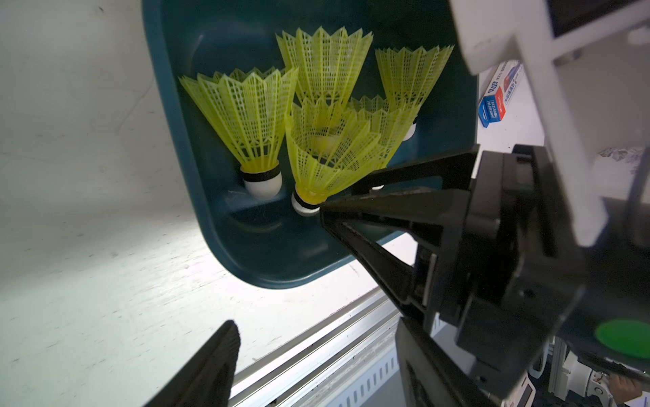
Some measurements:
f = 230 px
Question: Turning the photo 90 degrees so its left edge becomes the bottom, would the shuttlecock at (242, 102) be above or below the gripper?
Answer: Below.

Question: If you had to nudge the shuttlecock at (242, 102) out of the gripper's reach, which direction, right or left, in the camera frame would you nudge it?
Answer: Left.

